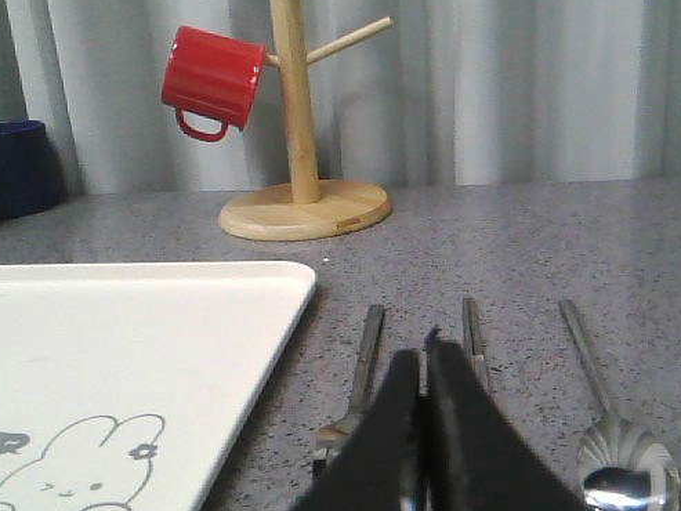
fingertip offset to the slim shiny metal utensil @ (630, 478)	Right: 7.5 cm, then down: 11.0 cm, then forward: 10.4 cm
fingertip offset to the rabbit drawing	Left: 13.6 cm, then down: 12.6 cm, then forward: 11.9 cm
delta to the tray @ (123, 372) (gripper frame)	Left: 15.6 cm, then down: 13.2 cm, then forward: 20.4 cm
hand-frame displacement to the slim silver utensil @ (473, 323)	Right: 2.8 cm, then down: 12.7 cm, then forward: 24.6 cm
